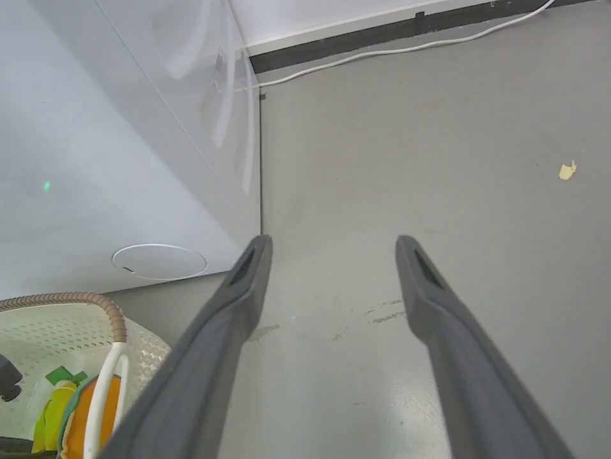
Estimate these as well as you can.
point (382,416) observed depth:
14 in
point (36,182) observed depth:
11 in
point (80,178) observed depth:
11 in
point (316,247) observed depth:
20 in
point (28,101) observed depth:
8 in
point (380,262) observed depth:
18 in
